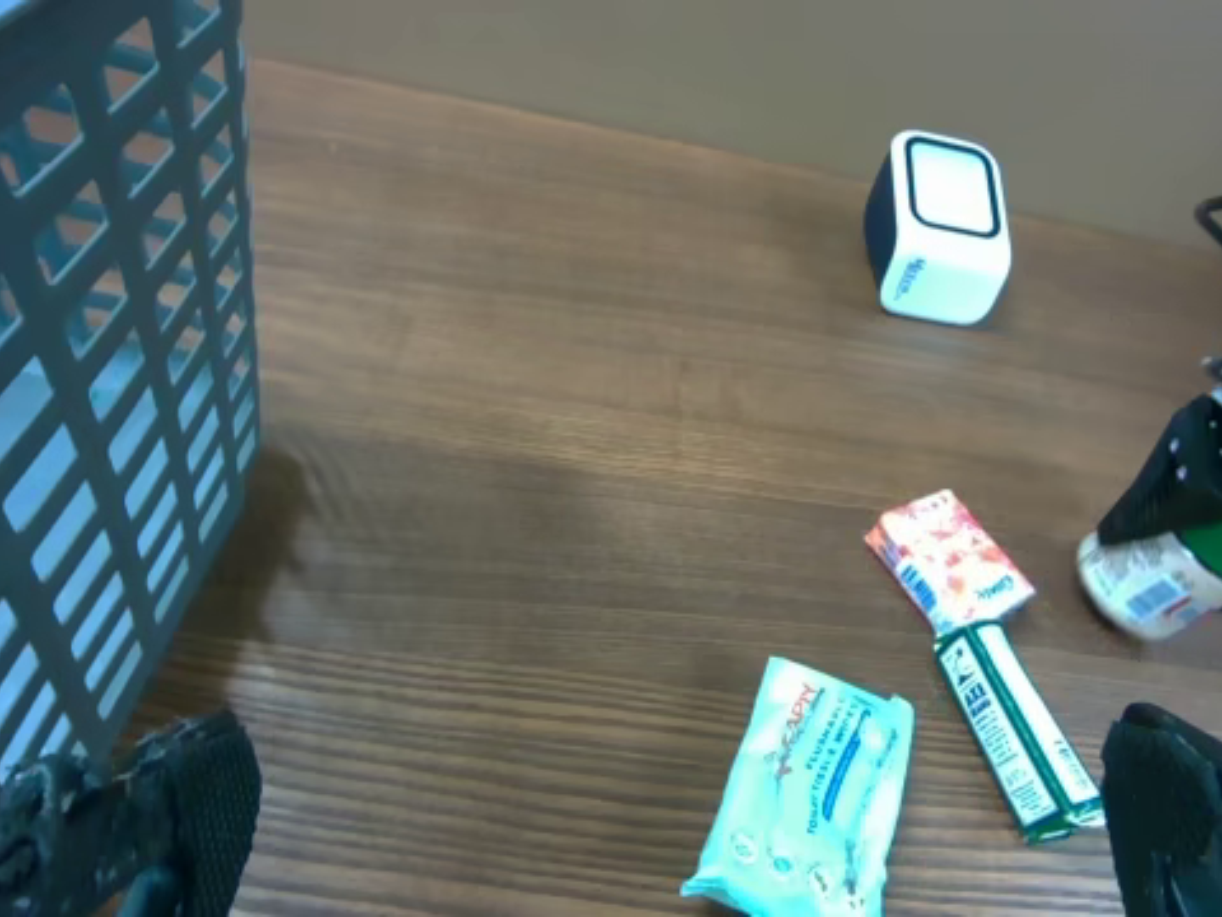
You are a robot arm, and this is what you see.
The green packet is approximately 3.4 centimetres in width.
